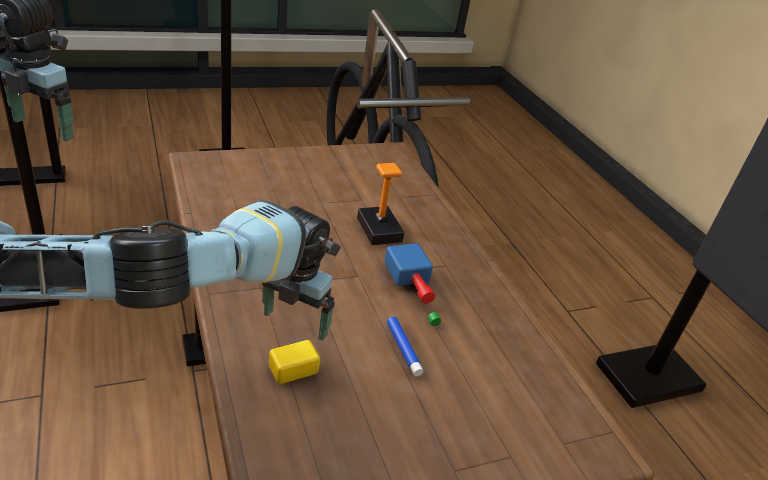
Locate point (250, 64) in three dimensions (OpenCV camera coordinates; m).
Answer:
(-0.903, -1.187, 4.381)

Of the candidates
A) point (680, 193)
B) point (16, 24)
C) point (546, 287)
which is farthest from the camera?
point (680, 193)

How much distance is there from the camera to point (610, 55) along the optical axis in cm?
396.6

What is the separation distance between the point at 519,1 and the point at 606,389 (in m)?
3.280

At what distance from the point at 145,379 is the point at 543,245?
1.977 meters

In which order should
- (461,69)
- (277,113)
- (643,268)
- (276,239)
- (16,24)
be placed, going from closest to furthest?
(276,239) → (16,24) → (643,268) → (277,113) → (461,69)

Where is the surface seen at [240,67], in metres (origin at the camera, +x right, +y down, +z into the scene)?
(-0.961, -1.155, 4.337)

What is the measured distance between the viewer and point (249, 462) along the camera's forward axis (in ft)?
3.737

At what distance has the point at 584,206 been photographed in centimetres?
364.2

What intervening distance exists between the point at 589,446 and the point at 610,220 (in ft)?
8.162

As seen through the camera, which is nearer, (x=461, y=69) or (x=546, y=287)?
(x=546, y=287)

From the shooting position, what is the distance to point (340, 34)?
4347 mm

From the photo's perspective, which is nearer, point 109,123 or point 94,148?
point 94,148

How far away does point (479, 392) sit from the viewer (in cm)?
134.6

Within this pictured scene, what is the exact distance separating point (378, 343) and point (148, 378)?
117.9cm

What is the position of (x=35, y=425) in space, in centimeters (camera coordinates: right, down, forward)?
(-109.5, 58.3, 203.6)

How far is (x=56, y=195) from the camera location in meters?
3.035

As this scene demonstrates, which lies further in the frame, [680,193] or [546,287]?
[680,193]

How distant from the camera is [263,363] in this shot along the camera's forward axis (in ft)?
4.359

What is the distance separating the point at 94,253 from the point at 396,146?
4.819 feet

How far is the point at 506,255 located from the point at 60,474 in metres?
2.076

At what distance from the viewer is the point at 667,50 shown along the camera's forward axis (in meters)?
3.550

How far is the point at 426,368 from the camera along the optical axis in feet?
4.530
